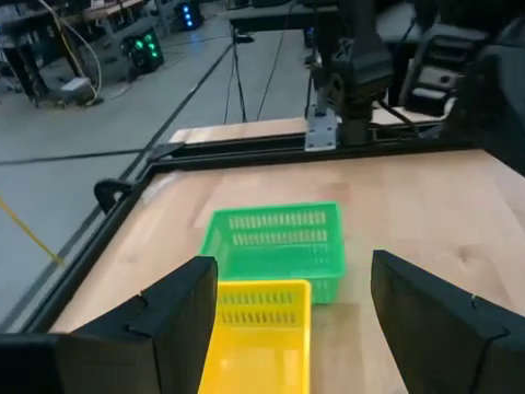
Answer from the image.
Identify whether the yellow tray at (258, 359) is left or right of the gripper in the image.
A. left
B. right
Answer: A
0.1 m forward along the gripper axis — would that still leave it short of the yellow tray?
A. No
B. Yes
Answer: B
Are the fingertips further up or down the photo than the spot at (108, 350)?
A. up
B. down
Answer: A
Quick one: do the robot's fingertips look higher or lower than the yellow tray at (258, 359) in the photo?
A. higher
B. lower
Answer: A
